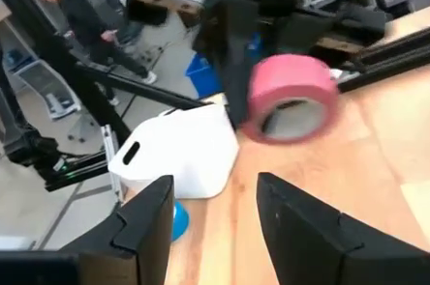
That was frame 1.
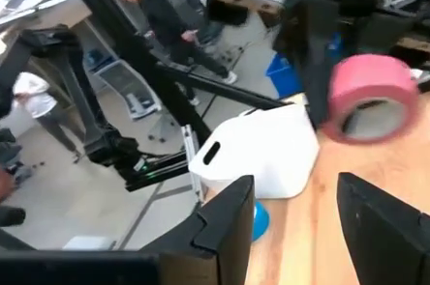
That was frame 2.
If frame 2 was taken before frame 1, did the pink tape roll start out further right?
Yes
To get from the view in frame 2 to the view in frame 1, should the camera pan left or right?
Right
